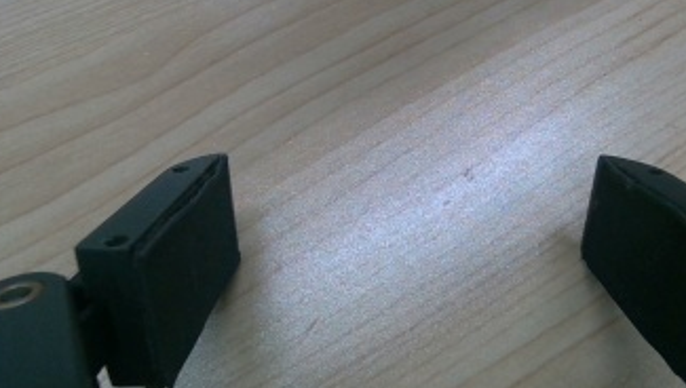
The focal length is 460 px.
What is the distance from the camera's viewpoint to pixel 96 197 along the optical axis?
113 mm

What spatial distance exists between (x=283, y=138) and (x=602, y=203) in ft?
0.242

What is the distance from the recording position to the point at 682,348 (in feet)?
0.209

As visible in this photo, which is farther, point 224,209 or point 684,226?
point 224,209

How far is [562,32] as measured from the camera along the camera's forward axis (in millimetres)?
125

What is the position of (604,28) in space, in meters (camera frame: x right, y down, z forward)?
(0.075, -0.048, 0.125)

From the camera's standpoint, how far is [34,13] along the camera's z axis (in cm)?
13.9

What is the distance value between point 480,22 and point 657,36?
0.051m

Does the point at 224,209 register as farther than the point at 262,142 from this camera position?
No

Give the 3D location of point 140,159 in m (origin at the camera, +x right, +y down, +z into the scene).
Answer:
(-0.049, -0.009, 0.116)

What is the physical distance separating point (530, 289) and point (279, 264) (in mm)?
55

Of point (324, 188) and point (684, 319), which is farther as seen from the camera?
point (324, 188)

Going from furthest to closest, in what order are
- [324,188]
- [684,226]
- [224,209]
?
[324,188] → [224,209] → [684,226]

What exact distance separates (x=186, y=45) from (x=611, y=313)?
4.97 inches

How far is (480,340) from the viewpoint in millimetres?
93

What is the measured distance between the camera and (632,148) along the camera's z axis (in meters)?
0.109

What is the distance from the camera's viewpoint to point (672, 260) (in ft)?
0.213

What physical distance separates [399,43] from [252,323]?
0.271 ft

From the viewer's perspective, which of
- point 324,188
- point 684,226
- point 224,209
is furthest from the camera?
point 324,188

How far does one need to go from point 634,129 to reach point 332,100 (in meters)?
0.078

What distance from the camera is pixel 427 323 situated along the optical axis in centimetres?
9.5

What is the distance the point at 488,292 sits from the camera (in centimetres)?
9.7

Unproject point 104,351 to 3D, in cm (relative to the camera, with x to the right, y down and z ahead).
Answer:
(-3.3, 2.2, 6.7)
